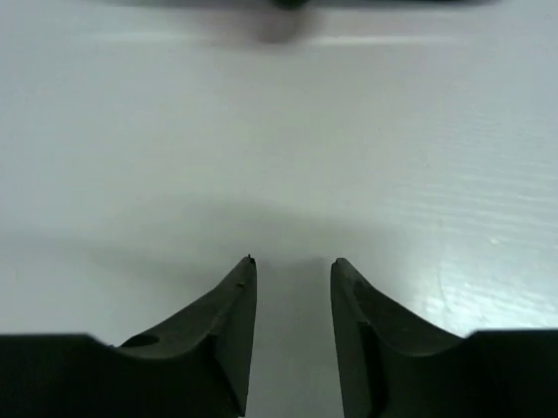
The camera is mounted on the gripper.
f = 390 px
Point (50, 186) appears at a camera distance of 21.4 centimeters.
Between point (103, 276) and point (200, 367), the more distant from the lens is point (103, 276).
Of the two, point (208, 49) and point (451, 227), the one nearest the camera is point (451, 227).
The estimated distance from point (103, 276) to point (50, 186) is 6.0 centimeters.
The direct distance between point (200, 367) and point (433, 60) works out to 17.6 centimeters.
